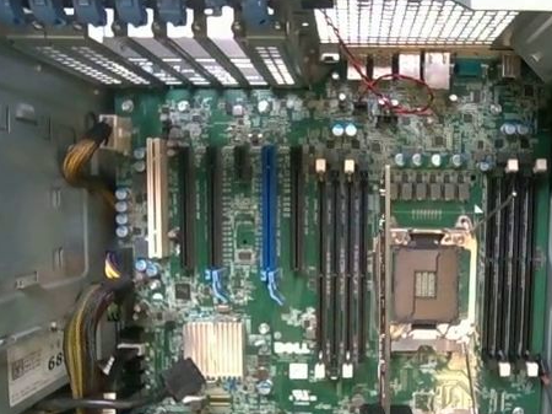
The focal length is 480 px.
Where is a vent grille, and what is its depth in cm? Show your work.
Position in the image: (368, 20)
Edge pixels: (317, 21), (510, 21)
Size in pixels = 510 - 317 = 193 px
Real size ~ 11.1 cm
Depth = focal length * real size / size in pixels = 480 * 11.1 / 193 = 27.6 cm
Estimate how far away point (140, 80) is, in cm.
33.4
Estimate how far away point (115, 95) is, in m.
0.354
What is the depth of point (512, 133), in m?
0.349
